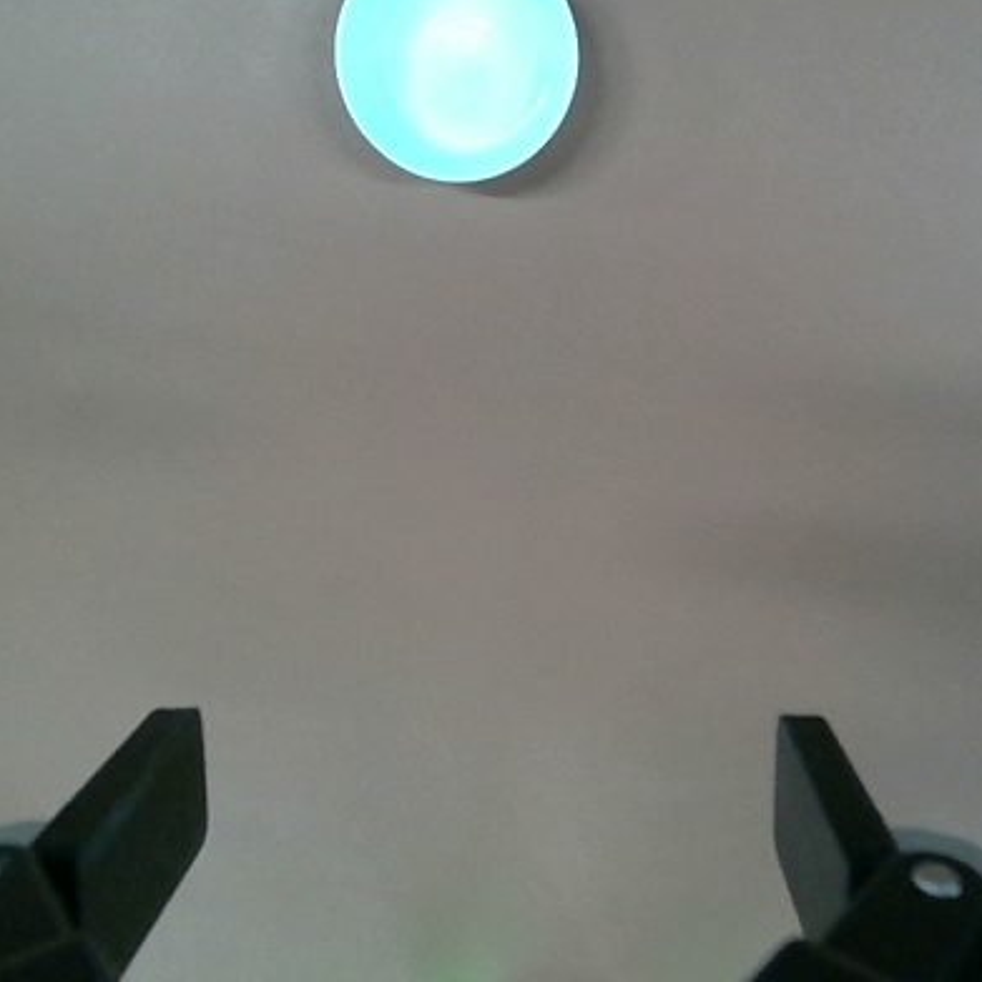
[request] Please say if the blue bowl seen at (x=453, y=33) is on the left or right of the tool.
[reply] left
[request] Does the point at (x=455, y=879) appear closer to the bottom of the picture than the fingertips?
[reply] yes
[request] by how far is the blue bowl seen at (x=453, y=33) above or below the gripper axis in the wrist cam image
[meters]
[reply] 0.200 metres up
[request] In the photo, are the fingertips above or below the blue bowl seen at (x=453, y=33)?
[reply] below
